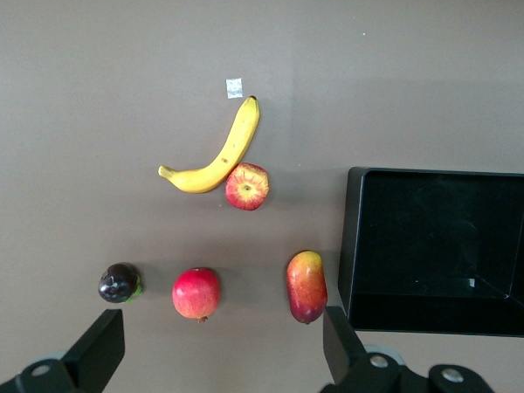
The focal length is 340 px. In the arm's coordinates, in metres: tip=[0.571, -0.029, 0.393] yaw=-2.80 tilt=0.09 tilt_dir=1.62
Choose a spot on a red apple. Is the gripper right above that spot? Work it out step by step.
Red apple: at (246, 186)
Where the gripper would land: (246, 189)
Gap right in the image ≈ 0.000 m
Gap up in the image ≈ 0.004 m
Image right, in the arm's axes = (cos(yaw), sin(yaw)) = (cos(-2.80), sin(-2.80)) = (-0.942, -0.335)
Image up, in the arm's axes = (-sin(yaw), cos(yaw)) = (0.335, -0.942)
Move = gap right × image right + gap up × image up = 0.000 × (-0.942, -0.335) + 0.004 × (0.335, -0.942) = (0.001, -0.004) m
Target = tip + move = (0.571, -0.029) + (0.001, -0.004) = (0.572, -0.033) m
Distance to move = √(0.001² + (-0.004)²) = 0.004 m
Lined up (within 0.02 m)? 0.004 < 0.02, so yes
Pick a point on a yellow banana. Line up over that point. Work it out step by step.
Yellow banana: at (219, 157)
Where the gripper would land: (246, 189)
Gap right in the image ≈ -0.042 m
Gap up in the image ≈ 0.044 m
Image right, in the arm's axes = (cos(yaw), sin(yaw)) = (cos(-2.80), sin(-2.80)) = (-0.942, -0.335)
Image up, in the arm's axes = (-sin(yaw), cos(yaw)) = (0.335, -0.942)
Move = gap right × image right + gap up × image up = -0.042 × (-0.942, -0.335) + 0.044 × (0.335, -0.942) = (0.054, -0.027) m
Target = tip + move = (0.571, -0.029) + (0.054, -0.027) = (0.625, -0.056) m
Distance to move = √(0.054² + (-0.027)²) = 0.060 m
Already lined up (within 0.02 m)? 0.060 ≥ 0.02, so no
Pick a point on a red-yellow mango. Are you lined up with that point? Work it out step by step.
Red-yellow mango: at (306, 285)
Where the gripper would land: (246, 189)
Gap right in the image ≈ 0.089 m
Gap up in the image ≈ -0.155 m
Image right, in the arm's axes = (cos(yaw), sin(yaw)) = (cos(-2.80), sin(-2.80)) = (-0.942, -0.335)
Image up, in the arm's axes = (-sin(yaw), cos(yaw)) = (0.335, -0.942)
Move = gap right × image right + gap up × image up = 0.089 × (-0.942, -0.335) + (-0.155) × (0.335, -0.942) = (-0.136, 0.116) m
Target = tip + move = (0.571, -0.029) + (-0.136, 0.116) = (0.435, 0.087) m
Distance to move = √((-0.136)² + 0.116²) = 0.179 m
Lined up (within 0.02 m)? 0.179 ≥ 0.02, so no
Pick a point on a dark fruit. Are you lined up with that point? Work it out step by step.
Dark fruit: at (120, 281)
Where the gripper would land: (246, 189)
Gap right in the image ≈ -0.207 m
Gap up in the image ≈ -0.150 m
Image right, in the arm's axes = (cos(yaw), sin(yaw)) = (cos(-2.80), sin(-2.80)) = (-0.942, -0.335)
Image up, in the arm's axes = (-sin(yaw), cos(yaw)) = (0.335, -0.942)
Move = gap right × image right + gap up × image up = -0.207 × (-0.942, -0.335) + (-0.150) × (0.335, -0.942) = (0.145, 0.211) m
Target = tip + move = (0.571, -0.029) + (0.145, 0.211) = (0.716, 0.182) m
Distance to move = √(0.145² + 0.211²) = 0.256 m
Lined up (within 0.02 m)? 0.256 ≥ 0.02, so no
